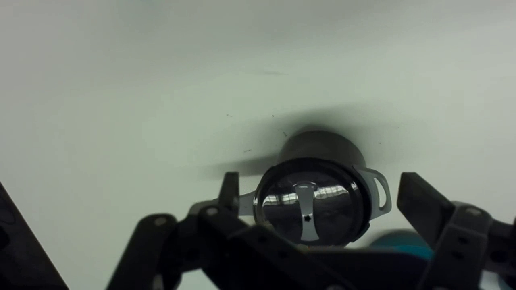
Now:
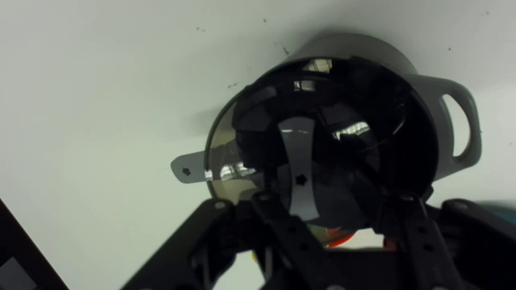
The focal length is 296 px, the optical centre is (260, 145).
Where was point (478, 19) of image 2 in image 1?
[394, 129]
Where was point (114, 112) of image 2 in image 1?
[153, 161]
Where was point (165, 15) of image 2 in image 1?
[206, 104]
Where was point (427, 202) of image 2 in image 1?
[367, 231]
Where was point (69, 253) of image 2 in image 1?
[85, 270]
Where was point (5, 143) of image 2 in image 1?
[46, 178]
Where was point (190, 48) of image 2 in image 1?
[220, 125]
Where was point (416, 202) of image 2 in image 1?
on the gripper
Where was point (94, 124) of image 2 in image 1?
[134, 168]
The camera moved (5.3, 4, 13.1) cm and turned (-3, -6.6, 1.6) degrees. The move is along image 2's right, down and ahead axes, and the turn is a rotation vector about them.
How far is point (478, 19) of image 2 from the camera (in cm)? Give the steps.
Same point in image 1: (394, 129)
Lens distortion: small
With the camera's turn undone = (394, 129) rotated by (3, 6.6, -1.6) degrees = (438, 107)
Shift in y = 107 - 19 = 88 px
Pixels from centre = 107 - 145 = -38 px
Depth = (focal length * move down - pixels from centre * move ahead) / shift = (296 * 4 - (-38) * 13.1) / 88 = (1184 - (-497.8)) / 88 = 1681.8 / 88 = 19.1 cm
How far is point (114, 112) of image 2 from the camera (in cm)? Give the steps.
Same point in image 1: (153, 161)
Lens distortion: small
With the camera's turn undone = (153, 161) rotated by (3, 6.6, -1.6) degrees = (191, 148)
Shift in x = 191 - 114 = 77 px
Pixels from centre = 191 - 260 = -69 px
Depth = (focal length * move right - pixels from centre * move ahead) / shift = (296 * 5.3 - (-69) * 13.1) / 77 = (1568.8 - (-903.9)) / 77 = 2472.7 / 77 = 32.1 cm
